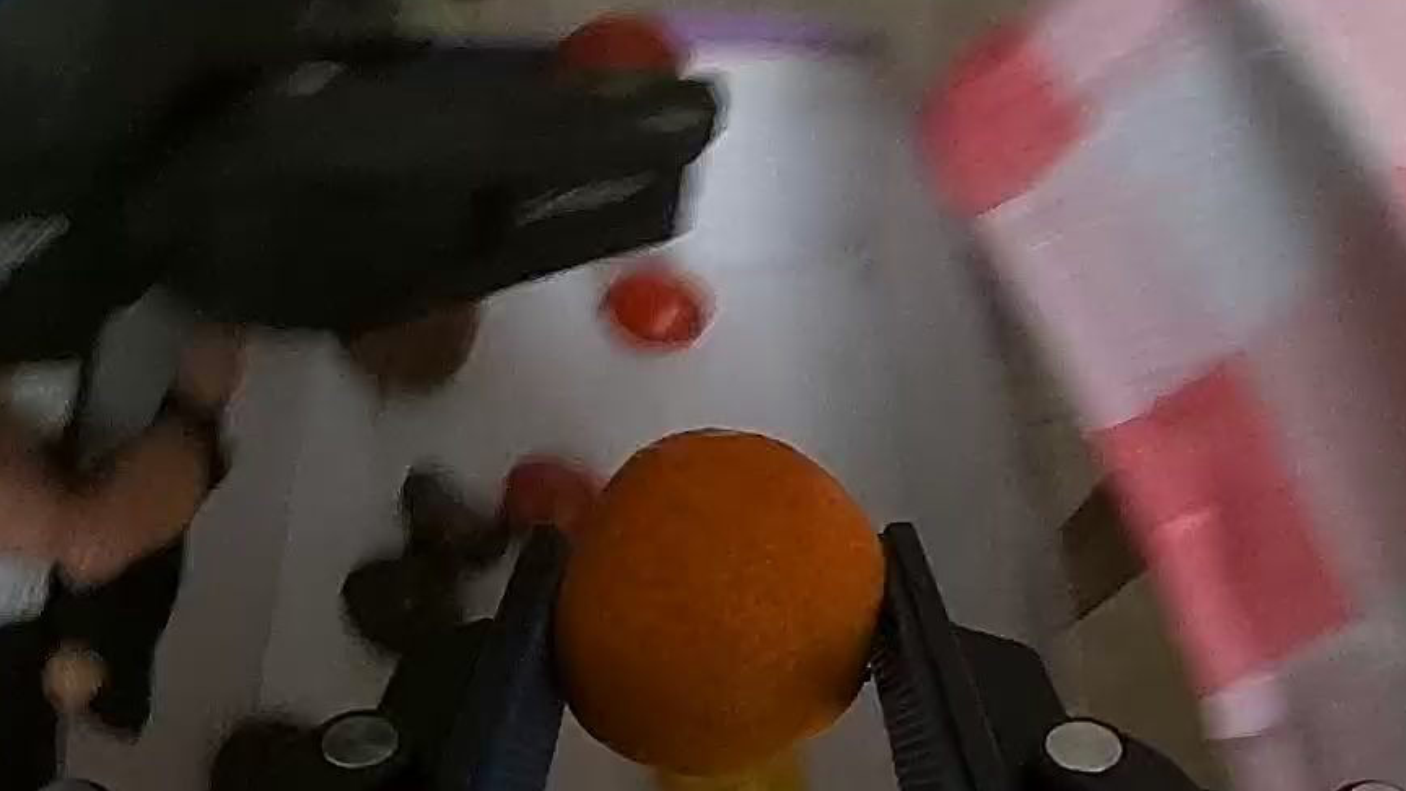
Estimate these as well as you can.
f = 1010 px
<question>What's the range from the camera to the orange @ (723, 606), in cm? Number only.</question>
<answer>9.6</answer>
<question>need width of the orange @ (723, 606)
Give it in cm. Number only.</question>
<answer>3.3</answer>
